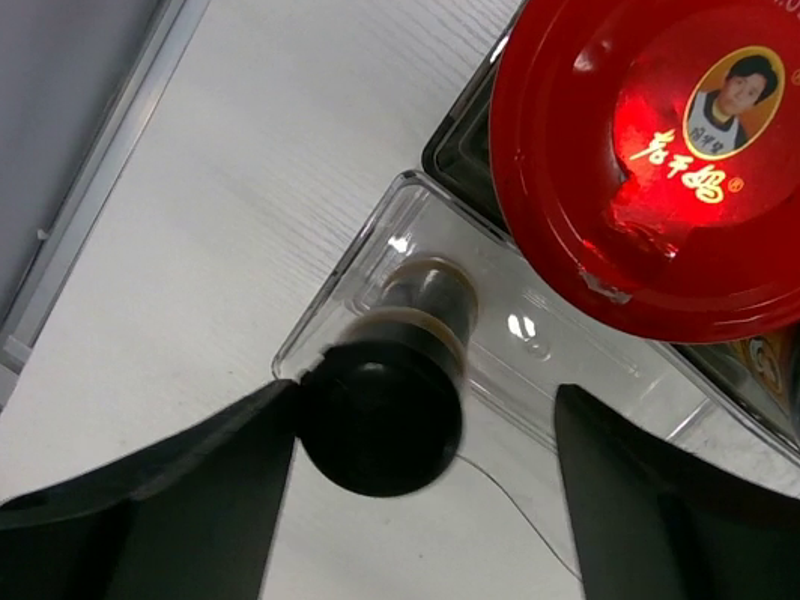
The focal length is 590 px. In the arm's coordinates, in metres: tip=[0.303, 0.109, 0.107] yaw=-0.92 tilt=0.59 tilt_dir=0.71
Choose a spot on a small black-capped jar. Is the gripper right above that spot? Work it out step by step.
Small black-capped jar: pixel (382, 420)
Where the gripper would land: (426, 393)
Offset right in the picture ≈ -0.009 m
Offset up in the picture ≈ 0.000 m
Picture right, in the arm's axes = (cos(yaw), sin(yaw)) = (cos(-0.92), sin(-0.92)) = (0.606, -0.796)
Picture up, in the arm's axes = (-sin(yaw), cos(yaw)) = (0.796, 0.606)
Move = offset right * picture right + offset up * picture up = -0.009 * (0.606, -0.796) + 0.000 * (0.796, 0.606) = (-0.005, 0.007) m
Goal = tip + move = (0.303, 0.109) + (-0.005, 0.007) = (0.298, 0.116) m
Length of the move = sqrt((-0.005)^2 + 0.007^2) = 0.009 m
Lined up (within 0.02 m)? 0.009 < 0.02, so yes
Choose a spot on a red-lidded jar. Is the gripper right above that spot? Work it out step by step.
Red-lidded jar: pixel (719, 122)
Where the gripper would land: (426, 393)
Offset right in the picture ≈ 0.046 m
Offset up in the picture ≈ 0.063 m
Picture right, in the arm's axes = (cos(yaw), sin(yaw)) = (cos(-0.92), sin(-0.92)) = (0.606, -0.796)
Picture up, in the arm's axes = (-sin(yaw), cos(yaw)) = (0.796, 0.606)
Move = offset right * picture right + offset up * picture up = 0.046 * (0.606, -0.796) + 0.063 * (0.796, 0.606) = (0.078, 0.002) m
Goal = tip + move = (0.303, 0.109) + (0.078, 0.002) = (0.381, 0.111) m
Length of the move = sqrt(0.078^2 + 0.002^2) = 0.078 m
Lined up (within 0.02 m)? 0.078 >= 0.02, so no
